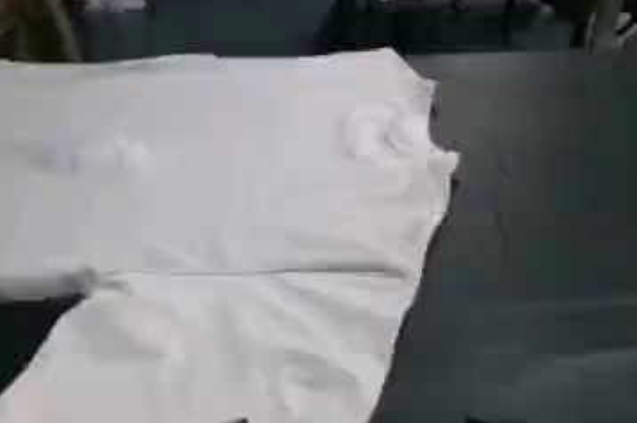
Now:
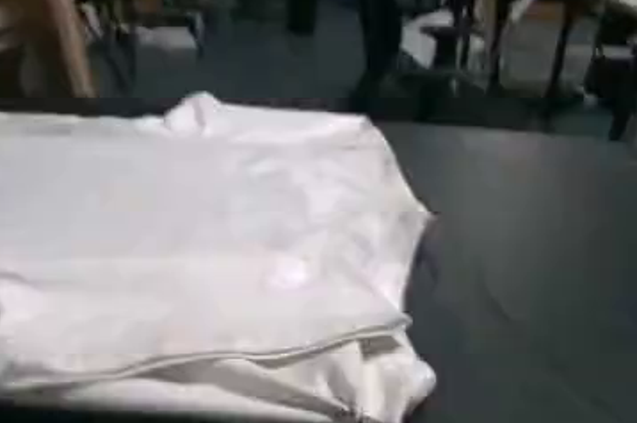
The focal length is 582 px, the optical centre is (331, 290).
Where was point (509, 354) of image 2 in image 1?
[531, 213]
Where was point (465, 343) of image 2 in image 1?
[499, 210]
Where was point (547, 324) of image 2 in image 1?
[552, 191]
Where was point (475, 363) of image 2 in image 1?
[509, 221]
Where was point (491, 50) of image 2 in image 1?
out of view
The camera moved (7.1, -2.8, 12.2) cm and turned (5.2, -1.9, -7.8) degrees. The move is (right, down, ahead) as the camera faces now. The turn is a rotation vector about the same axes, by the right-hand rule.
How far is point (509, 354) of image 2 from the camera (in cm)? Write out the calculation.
Match in image 1: (531, 213)
Lens distortion: small
Corrected for the turn = (531, 213) rotated by (-5.2, 1.9, 7.8) degrees = (557, 295)
Shift in y = 295 − 354 = -59 px
Pixels from centre = 295 − 290 = 5 px
Depth = (focal length × move down − pixels from centre × move ahead) ÷ shift = (582 × (-2.8) − 5 × 12.2) ÷ (-59) = (-1629.6 − 61) ÷ (-59) = -1690.6 ÷ (-59) = 28.7 cm
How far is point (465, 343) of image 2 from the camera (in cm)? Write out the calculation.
Match in image 1: (499, 210)
Lens distortion: small
Corrected for the turn = (499, 210) rotated by (-5.2, 1.9, 7.8) degrees = (525, 287)
Shift in x = 525 − 465 = 60 px
Pixels from centre = 525 − 331 = 194 px
Depth = (focal length × move right − pixels from centre × move ahead) ÷ shift = (582 × 7.1 − 194 × 12.2) ÷ 60 = (4132.2 − 2366.8) ÷ 60 = 1765.4 ÷ 60 = 29.4 cm
